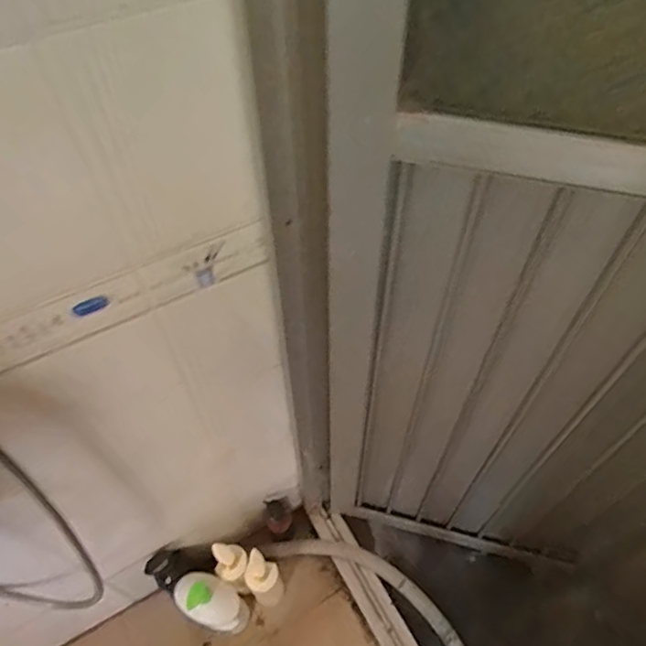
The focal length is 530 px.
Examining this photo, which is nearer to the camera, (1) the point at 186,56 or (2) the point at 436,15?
(2) the point at 436,15

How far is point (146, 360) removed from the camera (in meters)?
0.73

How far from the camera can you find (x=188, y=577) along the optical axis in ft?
4.05

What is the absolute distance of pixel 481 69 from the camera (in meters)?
0.45

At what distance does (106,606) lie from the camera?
1.33 m

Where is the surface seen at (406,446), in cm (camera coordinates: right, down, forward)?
(17.4, 25.6, 111.2)

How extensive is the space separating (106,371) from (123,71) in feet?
1.28

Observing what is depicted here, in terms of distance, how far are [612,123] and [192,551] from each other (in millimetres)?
1194

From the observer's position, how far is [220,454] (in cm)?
105.6

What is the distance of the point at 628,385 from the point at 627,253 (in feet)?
0.93

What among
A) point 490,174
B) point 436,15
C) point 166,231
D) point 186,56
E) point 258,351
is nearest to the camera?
point 436,15

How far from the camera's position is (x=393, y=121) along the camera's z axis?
492mm

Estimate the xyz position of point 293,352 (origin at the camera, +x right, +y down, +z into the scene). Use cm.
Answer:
(-4.7, 4.7, 84.6)

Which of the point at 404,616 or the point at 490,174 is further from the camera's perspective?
the point at 404,616

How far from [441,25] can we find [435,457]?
0.87m

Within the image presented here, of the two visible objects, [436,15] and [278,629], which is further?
[278,629]

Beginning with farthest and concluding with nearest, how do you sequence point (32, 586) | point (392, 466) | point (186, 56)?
point (392, 466)
point (32, 586)
point (186, 56)

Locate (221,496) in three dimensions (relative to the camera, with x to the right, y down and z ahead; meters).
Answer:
(-0.224, 0.384, 1.184)

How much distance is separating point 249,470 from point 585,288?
810mm

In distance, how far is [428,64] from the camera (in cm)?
44.6

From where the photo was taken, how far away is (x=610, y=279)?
0.58 meters

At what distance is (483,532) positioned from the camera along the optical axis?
1307 mm

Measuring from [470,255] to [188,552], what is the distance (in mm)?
995
